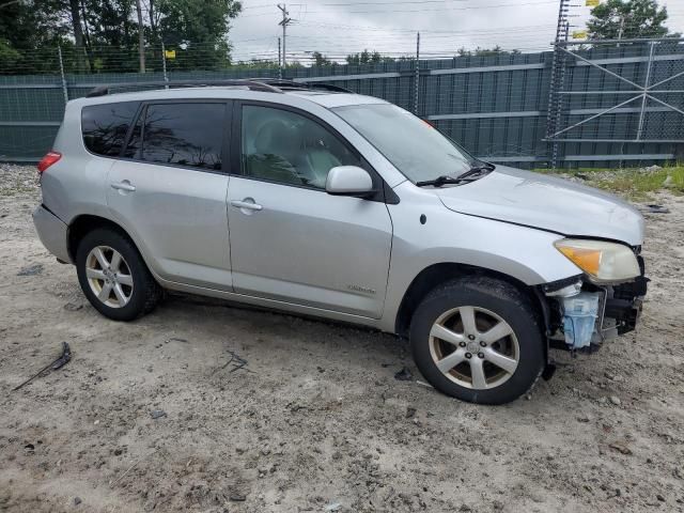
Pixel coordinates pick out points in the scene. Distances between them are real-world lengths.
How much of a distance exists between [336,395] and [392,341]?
0.88 m

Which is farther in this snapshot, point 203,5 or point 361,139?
point 203,5

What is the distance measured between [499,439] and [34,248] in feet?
19.1

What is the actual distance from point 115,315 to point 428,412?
2.62 meters

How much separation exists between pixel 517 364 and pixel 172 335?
8.34 feet

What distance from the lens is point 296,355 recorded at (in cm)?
391

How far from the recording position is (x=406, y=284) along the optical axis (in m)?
3.25

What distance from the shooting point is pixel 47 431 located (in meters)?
3.09

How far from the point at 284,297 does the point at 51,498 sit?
5.53 ft

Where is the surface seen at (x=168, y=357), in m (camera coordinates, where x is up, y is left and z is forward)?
(-0.70, 1.20, 3.92)

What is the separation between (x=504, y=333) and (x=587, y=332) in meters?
0.41

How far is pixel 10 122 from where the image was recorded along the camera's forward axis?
48.3ft

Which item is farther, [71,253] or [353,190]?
[71,253]

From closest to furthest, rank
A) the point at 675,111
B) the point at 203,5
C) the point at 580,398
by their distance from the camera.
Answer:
1. the point at 580,398
2. the point at 675,111
3. the point at 203,5

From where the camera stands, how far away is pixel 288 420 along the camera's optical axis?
10.3 feet

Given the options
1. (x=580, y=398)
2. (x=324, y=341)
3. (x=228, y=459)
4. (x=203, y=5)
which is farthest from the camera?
(x=203, y=5)

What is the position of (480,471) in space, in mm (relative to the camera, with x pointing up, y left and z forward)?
(-1030, -662, 2709)

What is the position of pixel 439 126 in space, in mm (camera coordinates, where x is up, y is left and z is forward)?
(2906, -2189, 12672)

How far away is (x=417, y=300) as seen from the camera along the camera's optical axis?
340cm

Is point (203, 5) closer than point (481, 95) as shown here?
No

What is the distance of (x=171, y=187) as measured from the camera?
3914mm

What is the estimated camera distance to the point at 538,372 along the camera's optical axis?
9.96 ft

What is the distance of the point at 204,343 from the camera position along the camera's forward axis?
13.5 ft
